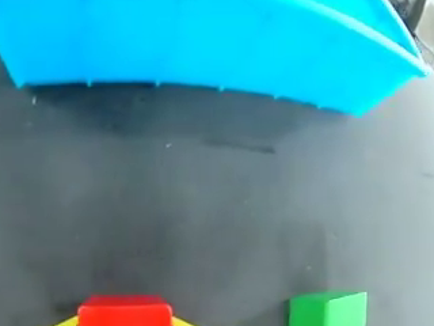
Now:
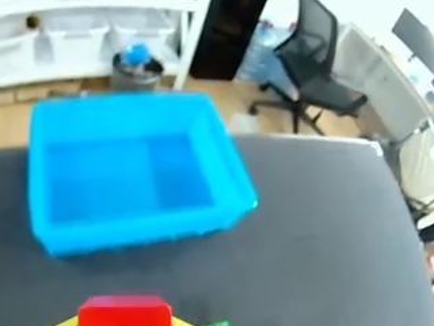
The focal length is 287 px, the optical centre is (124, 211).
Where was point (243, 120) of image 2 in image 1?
hidden
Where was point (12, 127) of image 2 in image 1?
hidden
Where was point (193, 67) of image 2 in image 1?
out of view
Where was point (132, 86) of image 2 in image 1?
out of view
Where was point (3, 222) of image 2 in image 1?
out of view
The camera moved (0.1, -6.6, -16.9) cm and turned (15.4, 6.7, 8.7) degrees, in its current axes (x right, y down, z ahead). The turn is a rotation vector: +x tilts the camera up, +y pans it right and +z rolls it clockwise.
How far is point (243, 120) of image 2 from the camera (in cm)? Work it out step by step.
Same point in image 1: hidden, so can't triangulate
Depth ~ 151.9 cm
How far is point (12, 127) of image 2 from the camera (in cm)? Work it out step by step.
Same point in image 1: hidden, so can't triangulate
Depth ~ 132.3 cm
